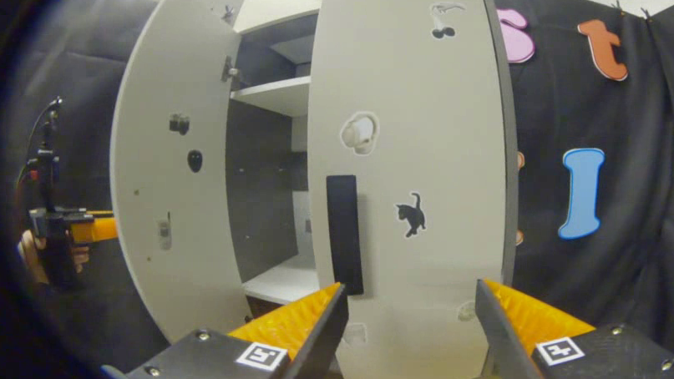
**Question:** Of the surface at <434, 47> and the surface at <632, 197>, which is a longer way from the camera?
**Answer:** the surface at <632, 197>

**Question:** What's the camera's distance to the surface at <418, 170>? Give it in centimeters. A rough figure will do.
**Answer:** It's roughly 32 centimetres from the lens.

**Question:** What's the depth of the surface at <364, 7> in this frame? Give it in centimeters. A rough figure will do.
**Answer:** It's 29 centimetres away.

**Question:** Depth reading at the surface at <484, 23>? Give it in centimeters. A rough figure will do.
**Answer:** Looks like 28 centimetres.

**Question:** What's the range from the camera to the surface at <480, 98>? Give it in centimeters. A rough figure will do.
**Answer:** 29 centimetres.

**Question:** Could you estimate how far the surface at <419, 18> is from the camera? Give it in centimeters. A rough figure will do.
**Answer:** Roughly 29 centimetres from the viewpoint.

